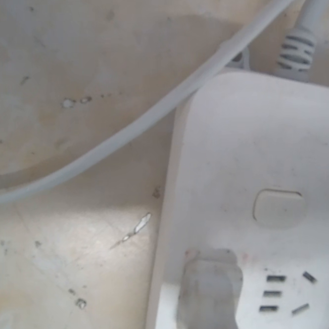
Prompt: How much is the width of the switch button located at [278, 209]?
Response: Just about 12 mm.

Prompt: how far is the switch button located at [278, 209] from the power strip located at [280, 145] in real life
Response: I'd say 19 mm.

